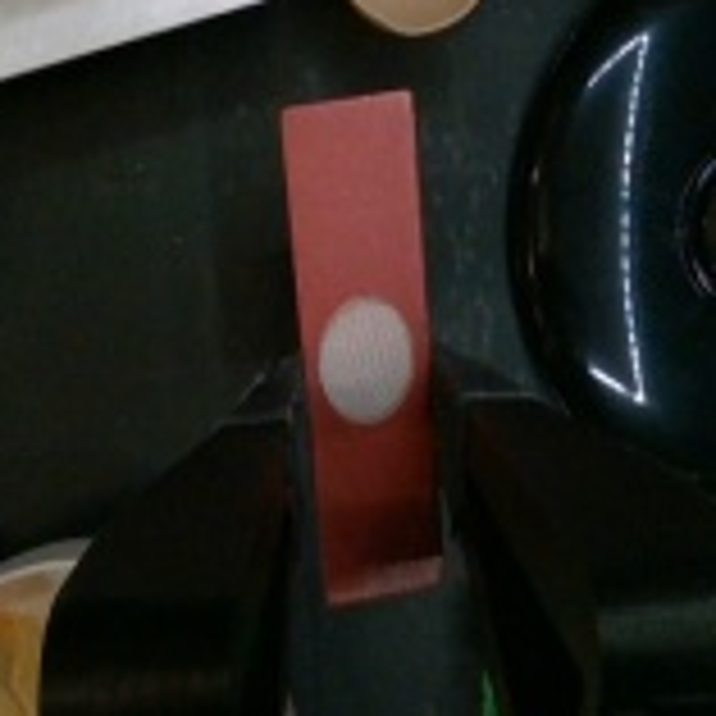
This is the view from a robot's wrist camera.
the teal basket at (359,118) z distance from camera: Teal basket not found.
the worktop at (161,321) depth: 7.8 inches.
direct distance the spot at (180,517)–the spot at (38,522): 5.3 inches.
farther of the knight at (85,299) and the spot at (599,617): Not visible.
